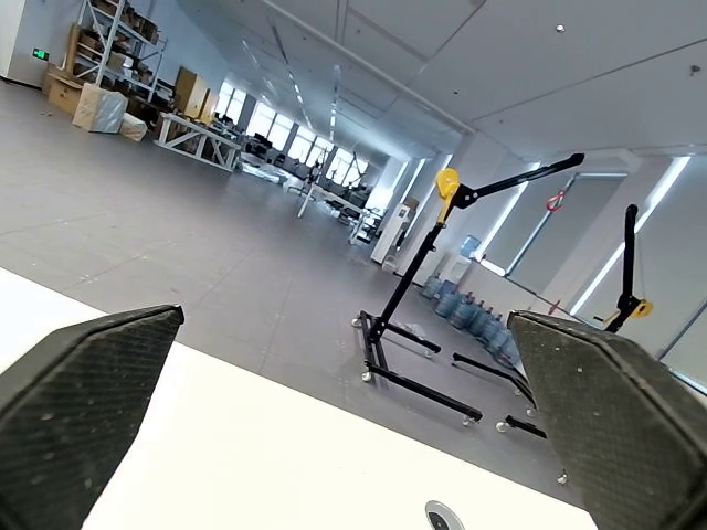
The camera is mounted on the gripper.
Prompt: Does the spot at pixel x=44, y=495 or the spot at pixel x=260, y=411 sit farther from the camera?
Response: The spot at pixel x=260, y=411

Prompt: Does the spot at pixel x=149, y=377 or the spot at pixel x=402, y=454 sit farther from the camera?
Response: The spot at pixel x=402, y=454

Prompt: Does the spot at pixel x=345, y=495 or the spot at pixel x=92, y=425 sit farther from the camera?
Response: The spot at pixel x=345, y=495

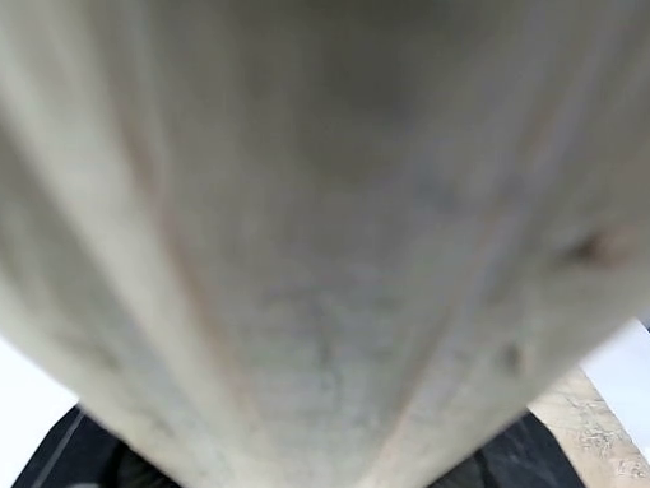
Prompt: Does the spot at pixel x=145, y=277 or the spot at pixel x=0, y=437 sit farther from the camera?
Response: The spot at pixel x=0, y=437

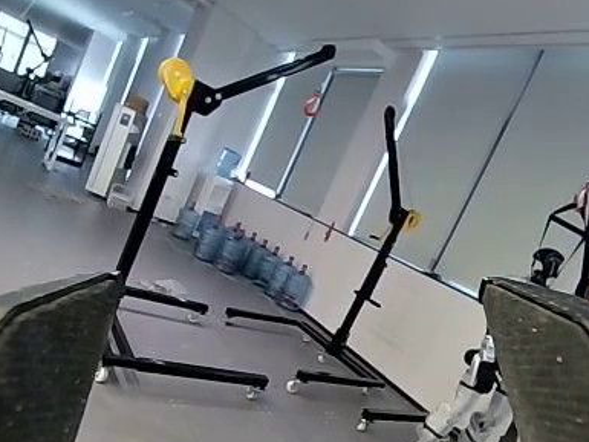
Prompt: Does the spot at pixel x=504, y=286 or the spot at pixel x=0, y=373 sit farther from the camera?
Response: The spot at pixel x=504, y=286

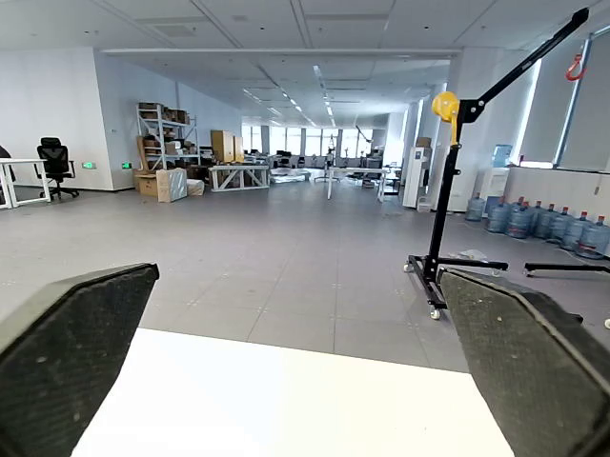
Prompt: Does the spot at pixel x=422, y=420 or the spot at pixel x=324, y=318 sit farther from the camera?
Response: The spot at pixel x=324, y=318

